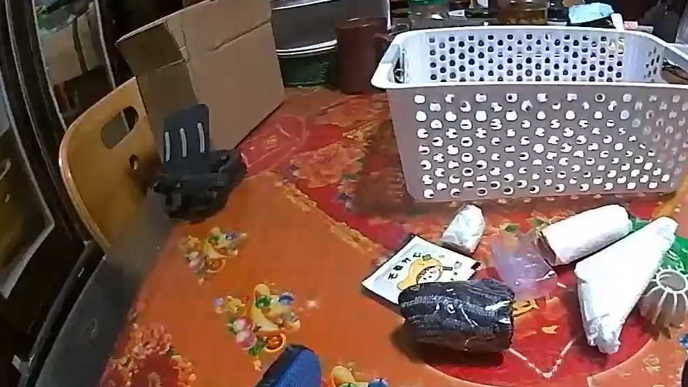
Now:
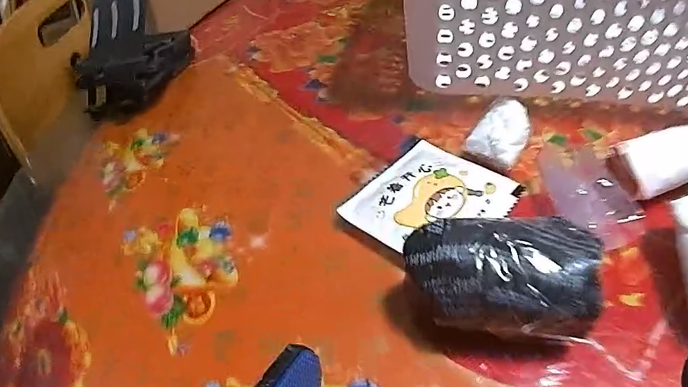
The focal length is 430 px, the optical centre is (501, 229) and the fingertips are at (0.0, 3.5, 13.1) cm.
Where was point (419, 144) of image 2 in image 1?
[414, 239]
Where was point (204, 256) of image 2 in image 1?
[276, 313]
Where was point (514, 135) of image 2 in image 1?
[473, 229]
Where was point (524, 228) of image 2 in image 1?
[463, 285]
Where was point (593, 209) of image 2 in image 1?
[525, 274]
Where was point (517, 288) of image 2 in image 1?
[458, 318]
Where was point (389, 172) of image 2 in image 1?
[394, 258]
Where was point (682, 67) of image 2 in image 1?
[598, 163]
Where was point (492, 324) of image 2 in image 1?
[448, 340]
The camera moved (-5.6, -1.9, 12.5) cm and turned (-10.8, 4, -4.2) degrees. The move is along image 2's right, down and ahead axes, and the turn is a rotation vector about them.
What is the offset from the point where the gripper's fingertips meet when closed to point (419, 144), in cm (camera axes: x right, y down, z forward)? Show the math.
Match in image 1: (414, 239)
Lens distortion: small
Corrected for the turn = (414, 239) rotated by (10.8, -4, 4.2) degrees = (383, 149)
Shift in x = 383 - 419 = -36 px
Pixels from centre = 383 - 501 = -118 px
Depth = (focal length * move right - pixels from centre * move ahead) / shift = (430 * (-5.6) - (-118) * 12.5) / (-36) = (-2408 - (-1475)) / (-36) = -933 / (-36) = 25.9 cm
Right of the camera = (x - centre x) * depth / focal length = (419 - 501) * 25.9 / 430 = -4.9 cm
Down from the camera = (y - centre y) * depth / focal length = (144 - 229) * 25.9 / 430 = -5.1 cm
Offset = (right, down, depth) - fingertips = (-4.9, -5.1, 25.9) - (0.0, 3.5, 13.1) = (-4.9, -8.6, 12.8) cm
If I closed now, would that point be between the fingertips? no
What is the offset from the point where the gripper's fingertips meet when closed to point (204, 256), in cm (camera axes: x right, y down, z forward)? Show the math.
Match in image 1: (276, 313)
Lens distortion: too large to triangulate
Depth by eye: about 19.4 cm
Right of the camera: about -16.3 cm
Down from the camera: about 1.5 cm
Offset = (right, down, depth) - fingertips = (-16.3, 1.5, 19.4) - (0.0, 3.5, 13.1) = (-16.3, -2.0, 6.3) cm
If I closed now, would that point be between the fingertips? no
